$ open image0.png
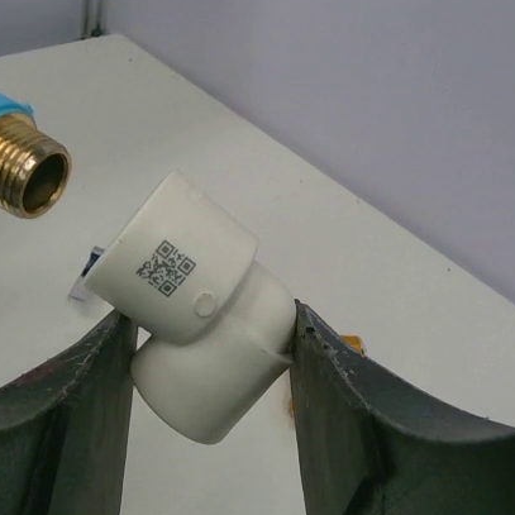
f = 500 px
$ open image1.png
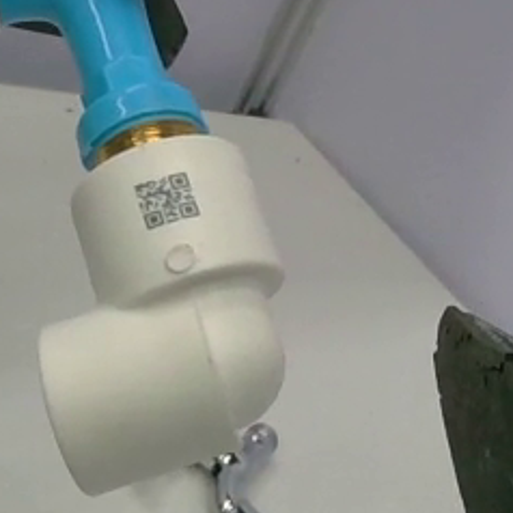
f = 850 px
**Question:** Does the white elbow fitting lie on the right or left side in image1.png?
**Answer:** left

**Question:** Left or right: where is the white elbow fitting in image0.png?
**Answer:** left

